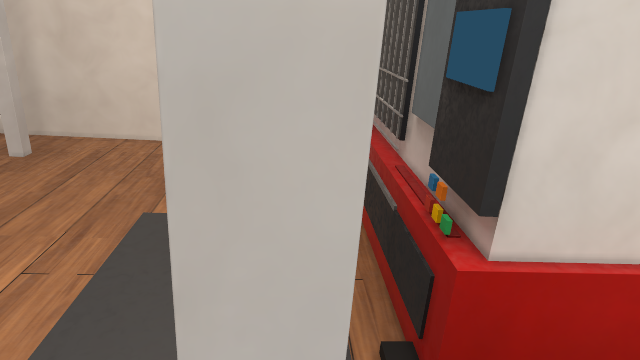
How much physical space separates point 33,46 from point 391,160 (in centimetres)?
368.7

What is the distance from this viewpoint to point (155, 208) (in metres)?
2.754

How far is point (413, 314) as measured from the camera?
1.597 m

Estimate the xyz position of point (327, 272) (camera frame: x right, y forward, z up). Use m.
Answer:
(0.005, 0.268, -0.061)

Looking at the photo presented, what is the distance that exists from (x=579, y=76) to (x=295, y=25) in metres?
1.181

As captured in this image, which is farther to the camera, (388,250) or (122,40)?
(122,40)

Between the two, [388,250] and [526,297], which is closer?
[526,297]

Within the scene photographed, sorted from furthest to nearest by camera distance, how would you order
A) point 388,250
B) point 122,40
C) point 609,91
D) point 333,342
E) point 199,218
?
point 122,40 > point 388,250 > point 609,91 > point 333,342 > point 199,218

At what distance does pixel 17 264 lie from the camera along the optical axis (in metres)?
2.052

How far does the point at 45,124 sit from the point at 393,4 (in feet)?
11.983

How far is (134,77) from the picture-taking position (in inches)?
158.49

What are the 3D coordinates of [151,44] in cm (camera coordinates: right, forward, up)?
(-162.6, 392.9, 130.8)

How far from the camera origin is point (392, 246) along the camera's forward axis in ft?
6.361

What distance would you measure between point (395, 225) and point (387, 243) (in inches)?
6.64

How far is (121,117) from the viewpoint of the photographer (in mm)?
4154

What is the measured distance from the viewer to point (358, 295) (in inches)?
78.80

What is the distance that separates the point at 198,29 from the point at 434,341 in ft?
4.709

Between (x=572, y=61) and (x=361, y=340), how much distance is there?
127.4 centimetres

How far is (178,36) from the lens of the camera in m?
0.211

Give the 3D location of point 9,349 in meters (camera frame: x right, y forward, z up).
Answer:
(-1.175, 1.541, -0.642)

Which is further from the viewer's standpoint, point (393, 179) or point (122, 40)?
point (122, 40)

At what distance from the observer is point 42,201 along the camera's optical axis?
2.738 metres

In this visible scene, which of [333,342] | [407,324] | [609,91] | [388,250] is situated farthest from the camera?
[388,250]
